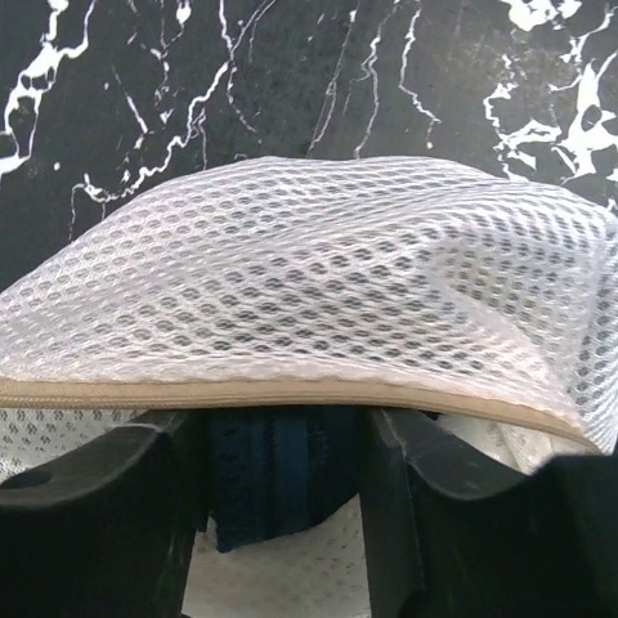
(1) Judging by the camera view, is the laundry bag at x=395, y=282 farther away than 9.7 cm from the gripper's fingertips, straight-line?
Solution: no
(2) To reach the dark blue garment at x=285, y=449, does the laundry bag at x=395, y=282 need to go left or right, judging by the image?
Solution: left
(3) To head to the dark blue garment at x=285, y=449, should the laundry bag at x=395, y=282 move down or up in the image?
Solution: down
